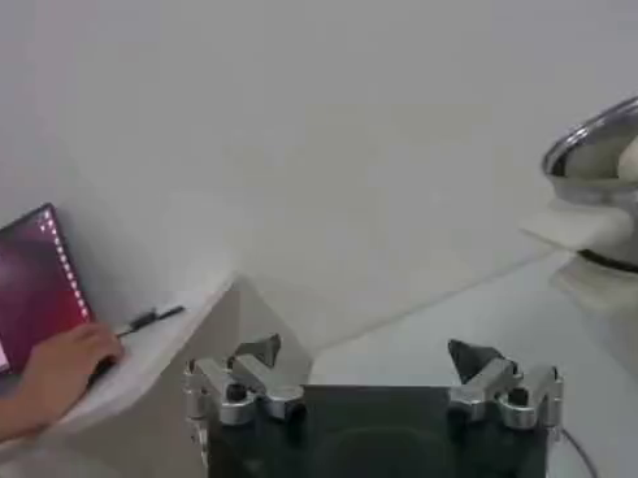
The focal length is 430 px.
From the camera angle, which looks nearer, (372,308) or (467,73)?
(467,73)

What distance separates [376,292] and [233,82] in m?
0.40

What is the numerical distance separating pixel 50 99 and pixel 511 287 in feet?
2.53

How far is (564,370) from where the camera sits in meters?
0.44

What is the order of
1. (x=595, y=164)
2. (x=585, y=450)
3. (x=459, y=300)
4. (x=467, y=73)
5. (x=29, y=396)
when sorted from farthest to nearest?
(x=459, y=300) → (x=467, y=73) → (x=29, y=396) → (x=595, y=164) → (x=585, y=450)

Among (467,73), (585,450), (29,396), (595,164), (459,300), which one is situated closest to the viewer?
(585,450)

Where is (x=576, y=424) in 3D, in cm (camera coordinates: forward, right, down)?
(37.6, 23.8, 17.1)

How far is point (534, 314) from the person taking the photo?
0.55 meters

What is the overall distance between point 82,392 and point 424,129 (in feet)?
1.83

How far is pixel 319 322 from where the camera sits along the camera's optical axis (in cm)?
74.7

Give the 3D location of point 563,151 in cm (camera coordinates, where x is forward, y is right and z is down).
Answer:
(40.0, 23.7, -8.5)

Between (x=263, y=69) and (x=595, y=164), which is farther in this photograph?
(x=263, y=69)

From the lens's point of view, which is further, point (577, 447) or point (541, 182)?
point (541, 182)

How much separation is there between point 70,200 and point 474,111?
0.66 m

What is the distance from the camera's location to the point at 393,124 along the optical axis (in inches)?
25.15

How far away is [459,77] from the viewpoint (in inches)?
23.94

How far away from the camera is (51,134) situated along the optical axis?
0.71 metres

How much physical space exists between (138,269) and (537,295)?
2.108 ft

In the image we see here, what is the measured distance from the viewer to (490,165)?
25.07 inches

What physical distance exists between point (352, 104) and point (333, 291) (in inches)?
11.95

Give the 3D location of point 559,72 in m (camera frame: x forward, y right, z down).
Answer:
(0.587, 0.342, -0.238)

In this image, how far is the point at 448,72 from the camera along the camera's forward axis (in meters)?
0.61

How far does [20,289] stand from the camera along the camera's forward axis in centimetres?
75.2
